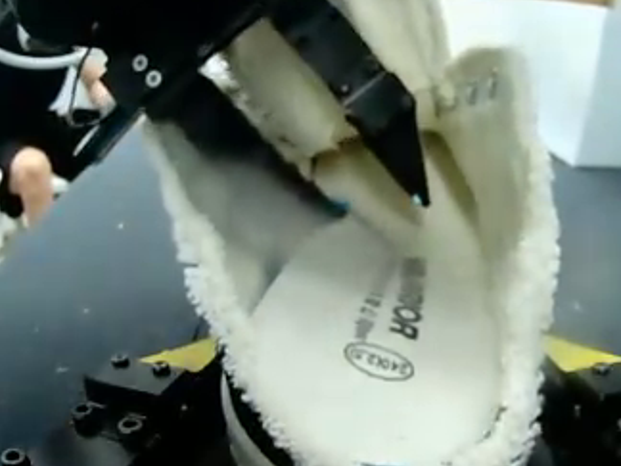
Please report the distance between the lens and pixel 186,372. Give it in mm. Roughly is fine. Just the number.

86

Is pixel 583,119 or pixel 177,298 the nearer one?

pixel 177,298

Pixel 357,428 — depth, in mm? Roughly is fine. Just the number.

74

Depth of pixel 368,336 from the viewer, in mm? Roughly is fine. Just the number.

100

